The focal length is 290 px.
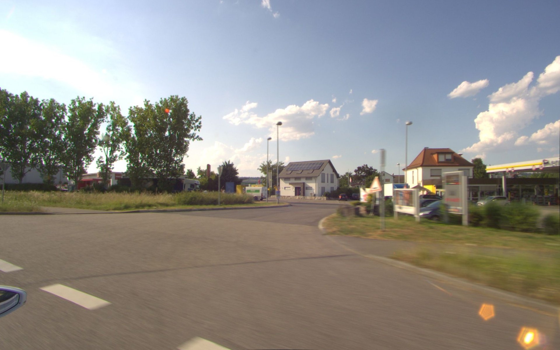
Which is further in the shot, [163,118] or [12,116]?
[12,116]

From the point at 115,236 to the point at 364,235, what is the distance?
757 cm

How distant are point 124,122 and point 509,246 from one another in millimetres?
54454

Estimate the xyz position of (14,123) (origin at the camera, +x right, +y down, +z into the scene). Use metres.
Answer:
(-48.19, -9.94, 51.90)

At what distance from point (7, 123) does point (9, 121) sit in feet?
2.00

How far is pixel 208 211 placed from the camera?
1766 cm

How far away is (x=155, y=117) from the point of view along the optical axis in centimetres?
4744

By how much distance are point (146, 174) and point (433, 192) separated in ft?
160

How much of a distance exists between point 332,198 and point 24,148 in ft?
208

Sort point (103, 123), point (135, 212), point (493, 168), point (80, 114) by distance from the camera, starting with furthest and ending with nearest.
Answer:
point (103, 123) > point (80, 114) > point (493, 168) > point (135, 212)

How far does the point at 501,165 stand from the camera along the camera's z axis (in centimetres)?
4305

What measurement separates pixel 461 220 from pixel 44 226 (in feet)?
52.9

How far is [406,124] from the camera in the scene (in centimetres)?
2813

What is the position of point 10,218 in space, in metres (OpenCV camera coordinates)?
(-12.57, 1.69, 13.34)

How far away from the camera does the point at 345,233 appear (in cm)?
914

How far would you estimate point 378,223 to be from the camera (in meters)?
11.1

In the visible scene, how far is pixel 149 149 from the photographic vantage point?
46984mm

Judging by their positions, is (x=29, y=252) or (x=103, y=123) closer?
(x=29, y=252)

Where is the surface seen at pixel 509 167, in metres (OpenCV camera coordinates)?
(32.91, -1.82, 41.08)

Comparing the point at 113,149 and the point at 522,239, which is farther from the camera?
the point at 113,149

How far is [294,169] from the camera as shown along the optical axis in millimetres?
74967

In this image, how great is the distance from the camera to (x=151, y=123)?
4633cm

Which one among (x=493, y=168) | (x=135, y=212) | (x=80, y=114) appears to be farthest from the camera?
(x=80, y=114)
